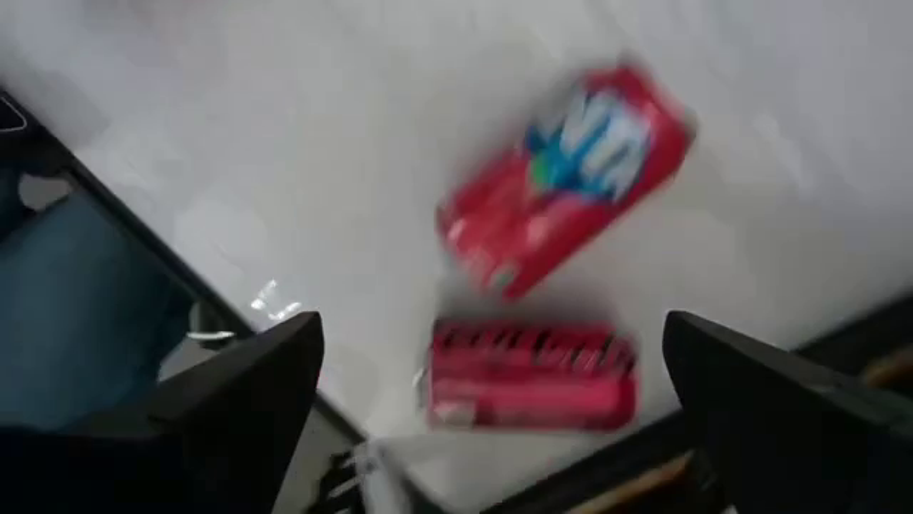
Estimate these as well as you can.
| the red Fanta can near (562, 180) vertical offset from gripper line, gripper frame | 1.4 centimeters up |
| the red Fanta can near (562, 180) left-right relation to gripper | right |
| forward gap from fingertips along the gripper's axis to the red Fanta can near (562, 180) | 11.1 centimeters |
